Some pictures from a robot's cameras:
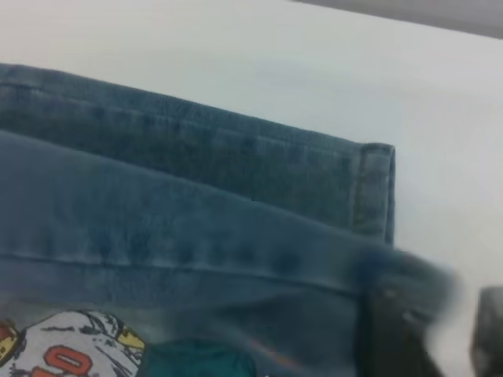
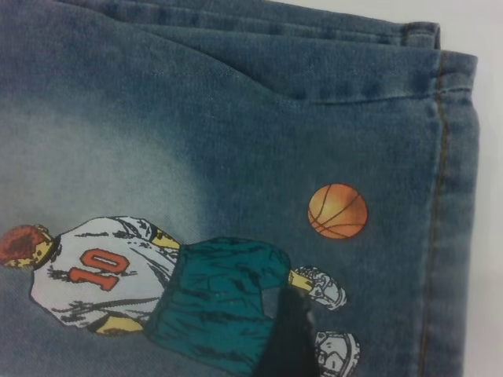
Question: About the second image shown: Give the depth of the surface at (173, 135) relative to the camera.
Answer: 22.1 centimeters

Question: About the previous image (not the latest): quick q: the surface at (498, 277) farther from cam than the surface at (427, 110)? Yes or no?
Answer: no

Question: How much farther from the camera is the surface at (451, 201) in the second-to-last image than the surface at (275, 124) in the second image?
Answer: 5.8 centimeters

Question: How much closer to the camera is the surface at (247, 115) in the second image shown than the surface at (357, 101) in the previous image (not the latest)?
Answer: 9.6 centimeters

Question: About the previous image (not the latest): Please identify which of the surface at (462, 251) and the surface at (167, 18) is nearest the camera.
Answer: the surface at (462, 251)

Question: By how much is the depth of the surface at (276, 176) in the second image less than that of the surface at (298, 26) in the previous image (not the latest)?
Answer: 13.6 centimeters

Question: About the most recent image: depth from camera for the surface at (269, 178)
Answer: 21.9 centimeters

